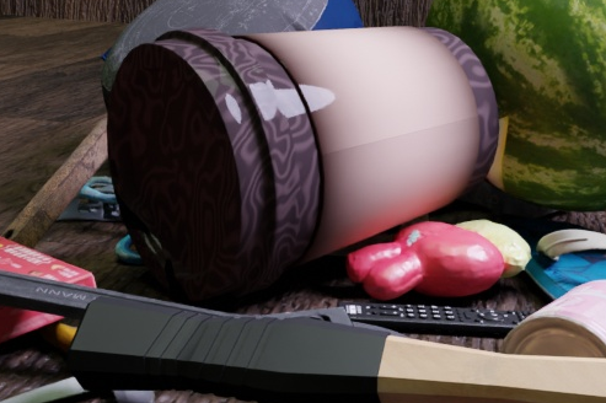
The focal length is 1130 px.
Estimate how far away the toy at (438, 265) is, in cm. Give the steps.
Opposite edges: (346, 263), (530, 255)
Physical size parallel to the image plane: about 12.4 cm
Size in the image = sqrt((530 - 346)^2 + (263 - 255)^2) = 184 px
Depth = focal length * physical size / size in the image = 1130 * 12.4 / 184 = 76.2 cm
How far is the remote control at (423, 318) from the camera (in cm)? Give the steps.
Opposite edges: (342, 307), (524, 318)
Physical size parallel to the image plane: about 11.2 cm
Size in the image = sqrt((524 - 342)^2 + (318 - 307)^2) = 182 px
Depth = focal length * physical size / size in the image = 1130 * 11.2 / 182 = 69.5 cm
